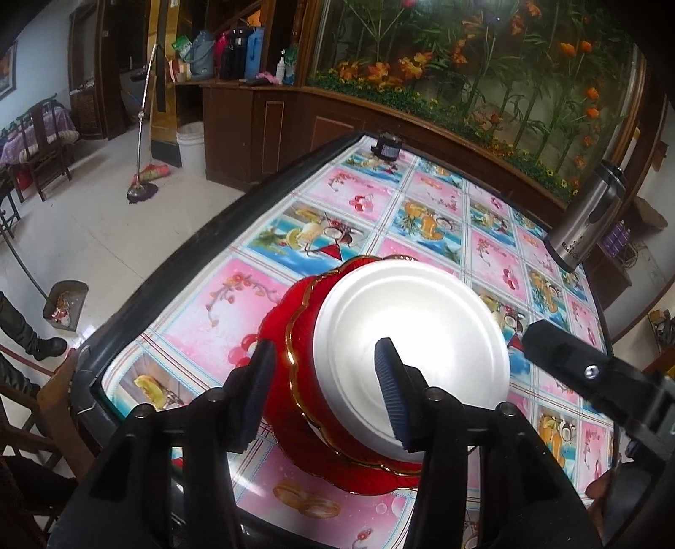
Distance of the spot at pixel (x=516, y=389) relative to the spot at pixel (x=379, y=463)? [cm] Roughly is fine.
24 centimeters
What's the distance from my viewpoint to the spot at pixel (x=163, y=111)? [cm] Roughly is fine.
143 centimeters
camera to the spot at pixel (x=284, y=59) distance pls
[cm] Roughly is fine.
104 centimeters
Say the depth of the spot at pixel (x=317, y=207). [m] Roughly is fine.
0.38 meters
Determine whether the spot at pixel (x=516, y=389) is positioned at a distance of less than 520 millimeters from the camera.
Yes
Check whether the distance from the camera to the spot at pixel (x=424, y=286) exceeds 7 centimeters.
Yes
